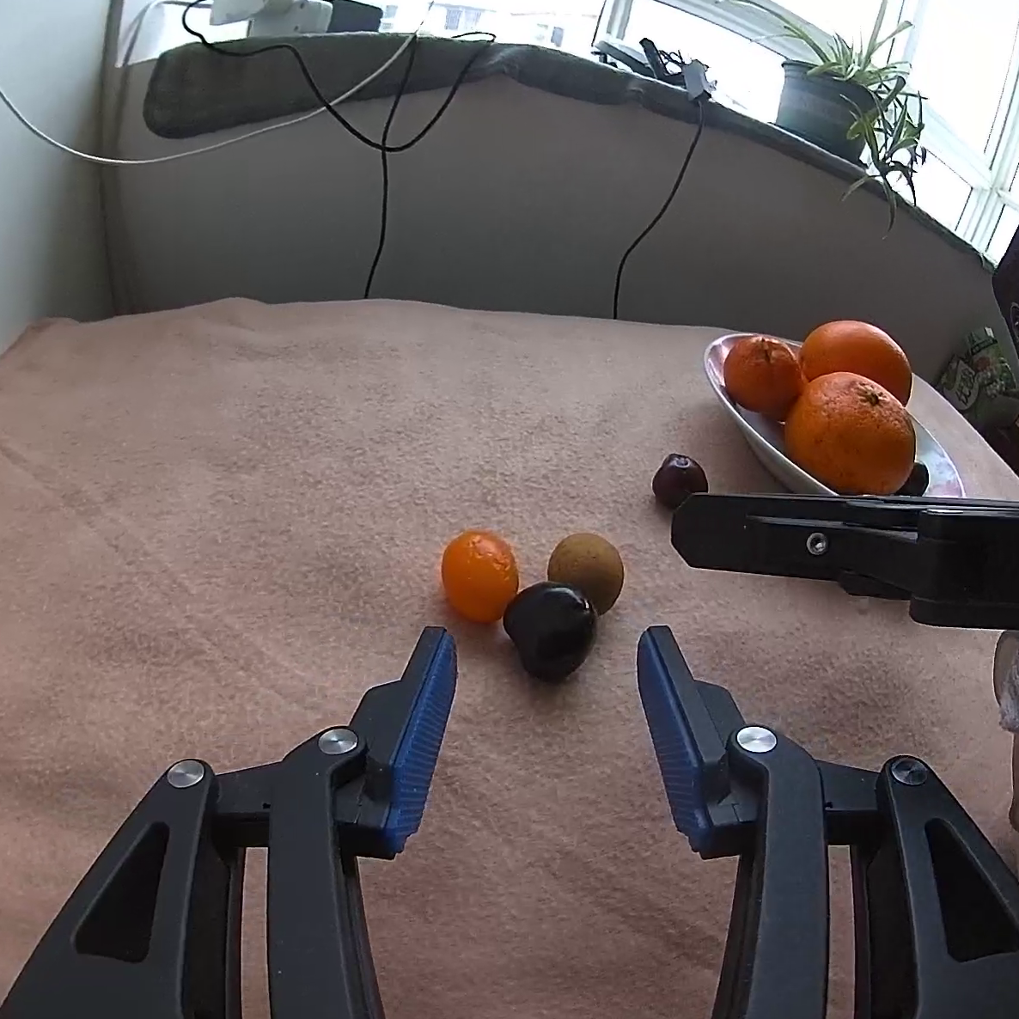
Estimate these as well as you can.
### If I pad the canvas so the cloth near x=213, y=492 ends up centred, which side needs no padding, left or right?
right

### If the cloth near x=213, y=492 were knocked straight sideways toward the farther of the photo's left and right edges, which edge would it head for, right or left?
right

